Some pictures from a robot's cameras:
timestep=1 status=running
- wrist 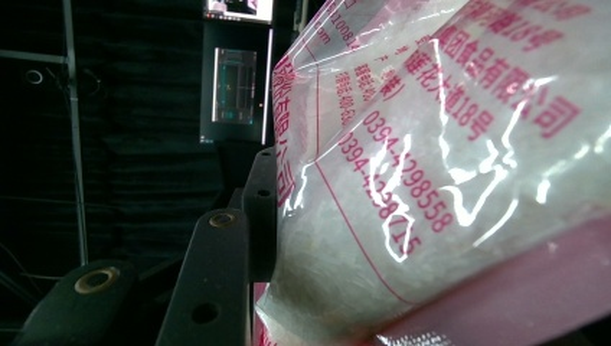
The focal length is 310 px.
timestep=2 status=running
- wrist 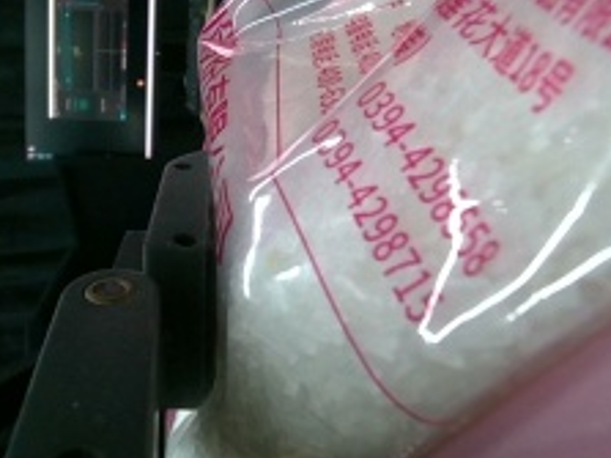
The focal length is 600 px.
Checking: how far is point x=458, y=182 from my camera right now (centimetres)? ~7 cm
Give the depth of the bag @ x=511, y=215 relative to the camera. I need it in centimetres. ~6 cm
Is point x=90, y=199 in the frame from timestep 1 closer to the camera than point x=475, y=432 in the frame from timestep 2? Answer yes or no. no
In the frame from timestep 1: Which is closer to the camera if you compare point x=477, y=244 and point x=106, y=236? point x=477, y=244
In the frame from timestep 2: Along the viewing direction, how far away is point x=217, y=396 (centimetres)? ~8 cm
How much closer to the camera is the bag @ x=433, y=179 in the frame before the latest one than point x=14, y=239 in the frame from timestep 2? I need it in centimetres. 176 cm
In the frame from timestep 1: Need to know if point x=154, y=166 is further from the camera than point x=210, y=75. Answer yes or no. yes
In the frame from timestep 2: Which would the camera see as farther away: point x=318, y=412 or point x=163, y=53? point x=163, y=53
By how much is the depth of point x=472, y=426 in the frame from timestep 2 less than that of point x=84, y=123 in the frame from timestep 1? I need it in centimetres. 172 cm
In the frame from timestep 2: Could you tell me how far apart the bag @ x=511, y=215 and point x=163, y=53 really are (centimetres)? ~175 cm
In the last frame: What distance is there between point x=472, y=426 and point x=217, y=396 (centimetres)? ~3 cm
